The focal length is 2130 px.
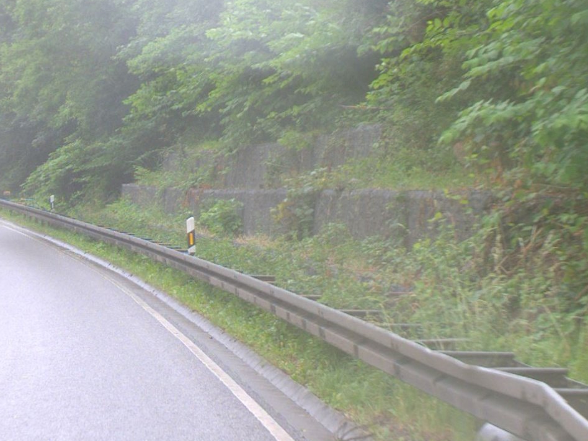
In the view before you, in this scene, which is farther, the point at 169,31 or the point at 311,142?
the point at 169,31

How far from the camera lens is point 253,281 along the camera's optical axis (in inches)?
1001

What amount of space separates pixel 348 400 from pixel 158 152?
4963cm

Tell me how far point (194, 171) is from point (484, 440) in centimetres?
4333

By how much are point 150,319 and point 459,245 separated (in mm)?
11418

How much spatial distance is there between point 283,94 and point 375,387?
23.8 m

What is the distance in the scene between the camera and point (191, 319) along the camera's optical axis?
29298 millimetres

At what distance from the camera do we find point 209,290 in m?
33.6

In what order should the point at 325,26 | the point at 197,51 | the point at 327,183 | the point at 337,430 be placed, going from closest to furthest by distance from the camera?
1. the point at 337,430
2. the point at 327,183
3. the point at 325,26
4. the point at 197,51

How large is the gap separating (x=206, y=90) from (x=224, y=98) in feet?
14.2

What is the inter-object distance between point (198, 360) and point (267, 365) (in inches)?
38.6

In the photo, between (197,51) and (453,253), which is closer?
(453,253)

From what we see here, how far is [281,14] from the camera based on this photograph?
134ft

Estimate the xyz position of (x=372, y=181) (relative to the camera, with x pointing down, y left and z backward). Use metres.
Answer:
(-0.52, -1.05, -28.42)

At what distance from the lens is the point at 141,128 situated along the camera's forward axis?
213 feet

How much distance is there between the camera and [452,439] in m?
13.2

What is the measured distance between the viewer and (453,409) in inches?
520

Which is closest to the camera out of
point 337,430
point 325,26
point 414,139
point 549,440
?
point 549,440

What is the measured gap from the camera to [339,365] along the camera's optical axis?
18.7 meters

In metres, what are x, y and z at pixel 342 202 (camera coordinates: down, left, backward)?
(-0.25, -0.68, -30.39)

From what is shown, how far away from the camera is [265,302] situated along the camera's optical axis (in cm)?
2452

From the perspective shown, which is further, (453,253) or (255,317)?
(255,317)

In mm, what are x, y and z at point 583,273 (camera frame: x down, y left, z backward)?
(418, -2286, -16908)
